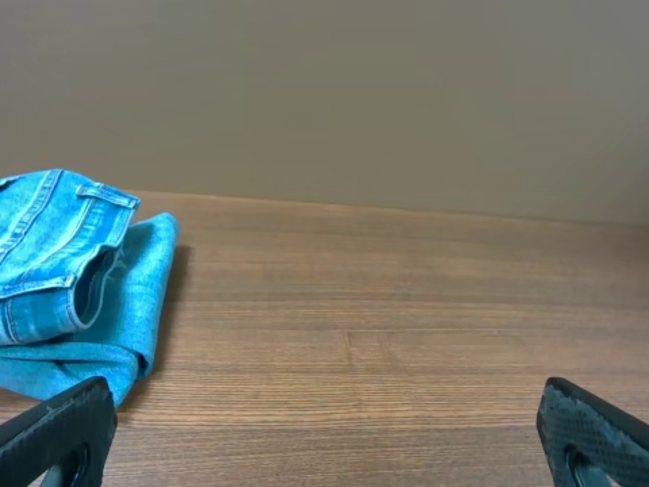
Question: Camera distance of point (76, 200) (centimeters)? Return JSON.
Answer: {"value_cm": 38.7}

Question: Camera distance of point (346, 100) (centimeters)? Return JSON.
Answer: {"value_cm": 56.5}

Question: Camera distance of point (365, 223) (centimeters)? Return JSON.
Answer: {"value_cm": 58.9}

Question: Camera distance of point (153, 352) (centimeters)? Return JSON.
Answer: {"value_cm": 31.6}

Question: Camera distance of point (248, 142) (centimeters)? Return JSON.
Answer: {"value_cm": 57.7}

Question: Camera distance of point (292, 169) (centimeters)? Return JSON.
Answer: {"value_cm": 60.3}

